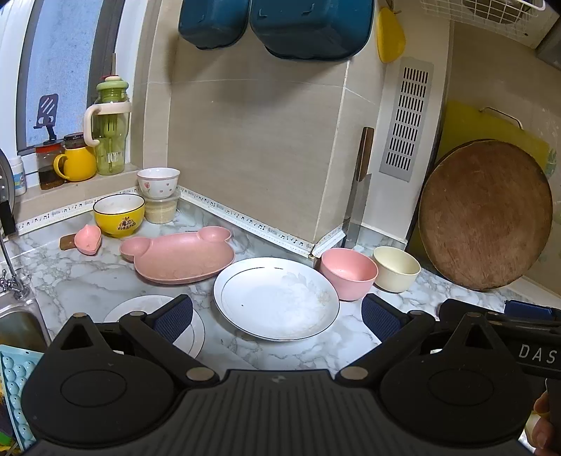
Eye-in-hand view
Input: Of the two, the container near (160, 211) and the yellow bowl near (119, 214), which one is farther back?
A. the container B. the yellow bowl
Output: A.
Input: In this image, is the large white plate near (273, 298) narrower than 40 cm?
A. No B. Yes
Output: B.
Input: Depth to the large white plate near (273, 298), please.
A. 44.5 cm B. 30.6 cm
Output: A.
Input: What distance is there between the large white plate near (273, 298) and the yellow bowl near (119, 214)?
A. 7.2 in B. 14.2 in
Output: B.
